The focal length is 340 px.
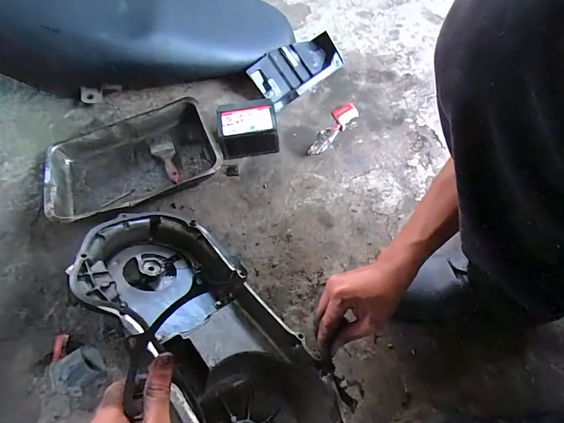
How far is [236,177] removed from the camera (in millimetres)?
652

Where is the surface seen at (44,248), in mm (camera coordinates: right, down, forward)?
(-418, 66, 602)

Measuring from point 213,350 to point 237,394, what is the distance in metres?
0.072

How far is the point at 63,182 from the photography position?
62.9 cm

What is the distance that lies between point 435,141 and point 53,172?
712mm

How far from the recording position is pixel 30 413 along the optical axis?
1.544ft

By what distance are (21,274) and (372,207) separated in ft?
2.022

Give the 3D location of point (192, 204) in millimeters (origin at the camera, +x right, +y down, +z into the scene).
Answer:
(-163, -13, 624)

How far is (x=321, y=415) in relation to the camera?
0.438 meters

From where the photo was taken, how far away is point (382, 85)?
746 mm

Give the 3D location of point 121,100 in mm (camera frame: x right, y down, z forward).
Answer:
(-359, -249, 764)

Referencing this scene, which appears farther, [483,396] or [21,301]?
[21,301]

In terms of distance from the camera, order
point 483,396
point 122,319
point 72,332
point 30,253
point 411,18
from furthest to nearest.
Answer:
point 411,18
point 30,253
point 72,332
point 483,396
point 122,319

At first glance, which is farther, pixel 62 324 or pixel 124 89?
pixel 124 89

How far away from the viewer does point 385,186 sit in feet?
2.025

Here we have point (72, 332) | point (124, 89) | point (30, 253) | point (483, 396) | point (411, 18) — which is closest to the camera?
point (483, 396)

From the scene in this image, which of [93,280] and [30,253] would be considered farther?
[30,253]

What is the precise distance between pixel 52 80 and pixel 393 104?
757 millimetres

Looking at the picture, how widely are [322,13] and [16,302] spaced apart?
92.3cm

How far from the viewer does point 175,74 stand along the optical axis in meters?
0.791

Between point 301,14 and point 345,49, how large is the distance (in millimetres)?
186

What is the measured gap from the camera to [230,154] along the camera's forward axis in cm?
65.2

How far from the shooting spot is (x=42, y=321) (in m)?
0.537
